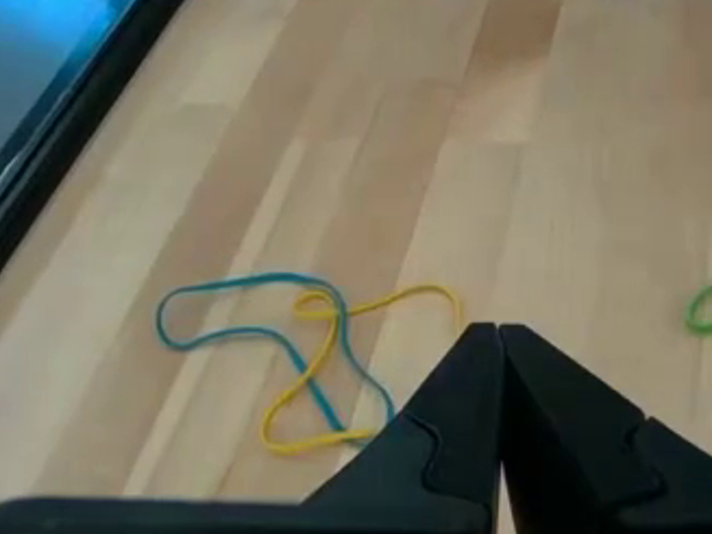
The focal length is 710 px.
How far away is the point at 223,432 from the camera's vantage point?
0.33m

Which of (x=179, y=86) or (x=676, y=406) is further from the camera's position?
(x=179, y=86)

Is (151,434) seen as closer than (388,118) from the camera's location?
Yes

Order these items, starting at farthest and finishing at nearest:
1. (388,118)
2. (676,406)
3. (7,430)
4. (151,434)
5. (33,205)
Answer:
(33,205), (388,118), (7,430), (151,434), (676,406)

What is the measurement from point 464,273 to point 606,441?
0.892 ft

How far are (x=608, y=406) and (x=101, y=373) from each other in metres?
0.33

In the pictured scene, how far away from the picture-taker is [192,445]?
12.91 inches

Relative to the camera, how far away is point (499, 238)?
1.125ft

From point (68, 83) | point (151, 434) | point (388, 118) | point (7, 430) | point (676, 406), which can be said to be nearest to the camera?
point (676, 406)

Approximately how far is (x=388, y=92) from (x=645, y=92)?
5.83 inches

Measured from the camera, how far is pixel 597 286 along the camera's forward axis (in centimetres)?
31.3

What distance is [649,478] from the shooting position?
60 mm

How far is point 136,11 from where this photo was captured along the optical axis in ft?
1.70

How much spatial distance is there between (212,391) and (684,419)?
0.21 meters

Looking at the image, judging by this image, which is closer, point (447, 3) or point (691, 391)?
point (691, 391)

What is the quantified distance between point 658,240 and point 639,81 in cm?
10.7

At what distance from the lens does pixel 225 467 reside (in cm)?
31.7

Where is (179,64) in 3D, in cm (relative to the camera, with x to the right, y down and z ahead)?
(-12.2, -14.2, 49.6)

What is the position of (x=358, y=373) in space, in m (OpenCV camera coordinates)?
(0.002, 0.048, 0.324)

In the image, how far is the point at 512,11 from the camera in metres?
0.43

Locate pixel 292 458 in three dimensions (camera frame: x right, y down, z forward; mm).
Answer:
(-26, 82, 310)

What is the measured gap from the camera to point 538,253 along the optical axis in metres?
0.33

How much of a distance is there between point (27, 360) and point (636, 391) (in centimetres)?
30.3
